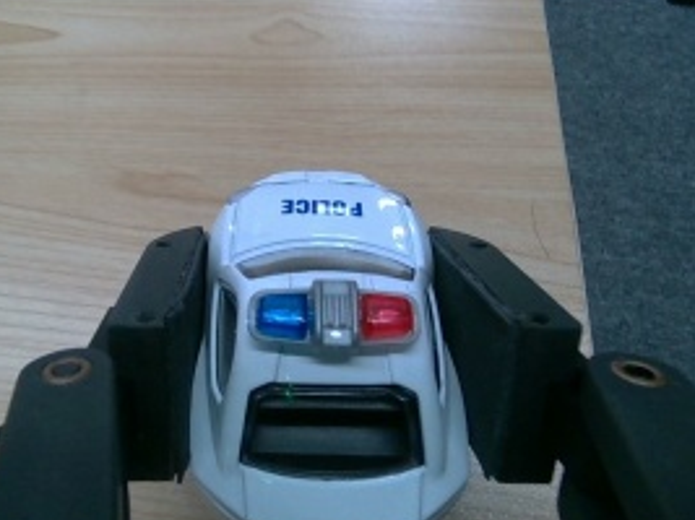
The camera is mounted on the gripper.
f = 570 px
From the camera, how far is point [599, 505]? A rough figure will do. Answer: 7 centimetres.
Compare the white toy police car seen at [321, 331] with point [128, 253]: which one is closer to the camera? Answer: The white toy police car seen at [321, 331].
Let me know the depth of point [316, 448]. A rough figure will do. Answer: 7 centimetres.
does point [308, 386] exceed 10 centimetres in distance from the camera
Return a boolean. Answer: False
